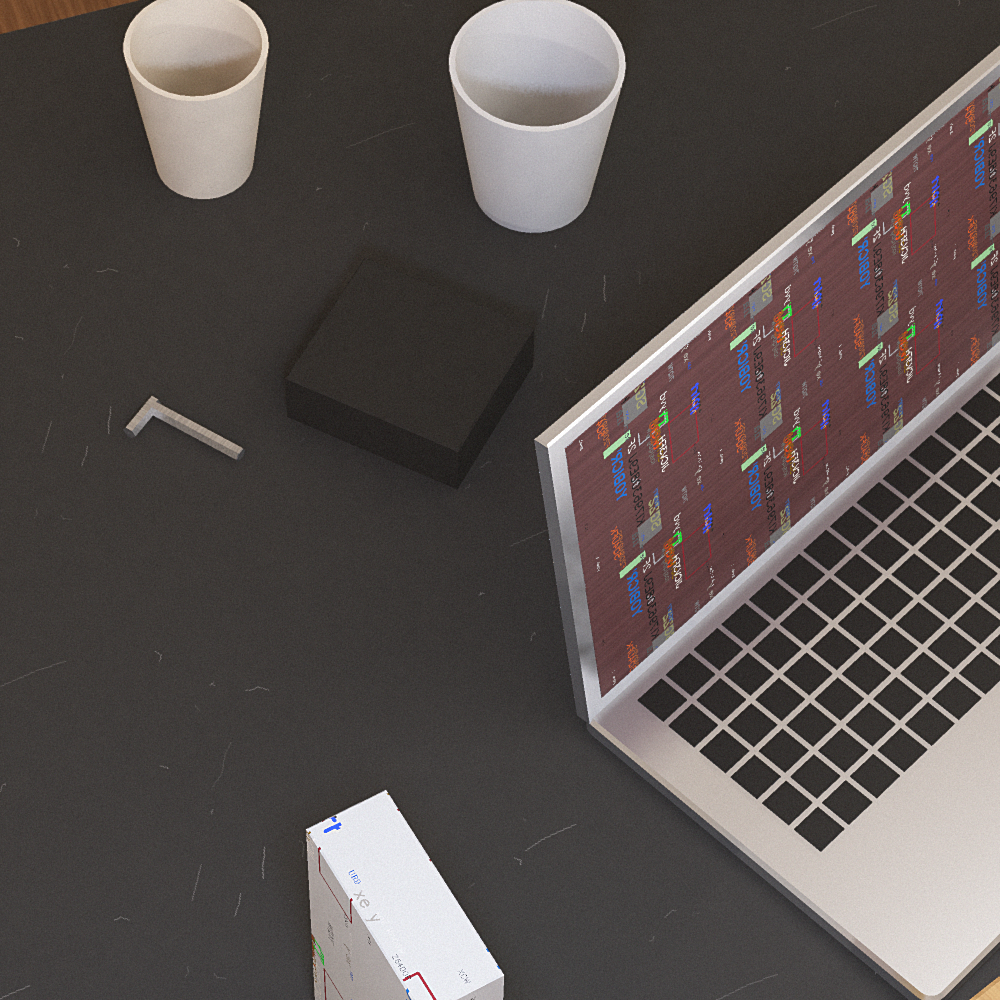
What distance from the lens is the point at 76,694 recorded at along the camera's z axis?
1.723 metres

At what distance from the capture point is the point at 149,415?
180.4 centimetres

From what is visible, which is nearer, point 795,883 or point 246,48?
point 795,883

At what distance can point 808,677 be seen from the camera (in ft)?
5.642

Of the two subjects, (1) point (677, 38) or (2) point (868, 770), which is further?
(1) point (677, 38)

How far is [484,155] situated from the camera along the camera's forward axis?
5.994 feet

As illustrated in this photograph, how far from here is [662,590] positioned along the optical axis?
169.5 centimetres

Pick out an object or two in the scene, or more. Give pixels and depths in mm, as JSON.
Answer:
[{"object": "hex key", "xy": [181, 424], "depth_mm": 1800}]

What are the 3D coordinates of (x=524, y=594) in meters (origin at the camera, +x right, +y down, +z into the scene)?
(0.011, 0.044, 1.757)

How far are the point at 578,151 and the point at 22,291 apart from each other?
28.2 centimetres

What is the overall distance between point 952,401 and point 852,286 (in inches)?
5.69

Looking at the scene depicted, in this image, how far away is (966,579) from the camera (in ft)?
5.744

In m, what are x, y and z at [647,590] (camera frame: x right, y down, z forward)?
(0.066, 0.041, 1.685)

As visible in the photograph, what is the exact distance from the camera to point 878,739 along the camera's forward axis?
1.702 m

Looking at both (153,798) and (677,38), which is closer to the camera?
(153,798)

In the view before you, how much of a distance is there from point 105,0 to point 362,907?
1629 millimetres

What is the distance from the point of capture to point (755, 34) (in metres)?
1.950

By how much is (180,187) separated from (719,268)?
27.2 centimetres
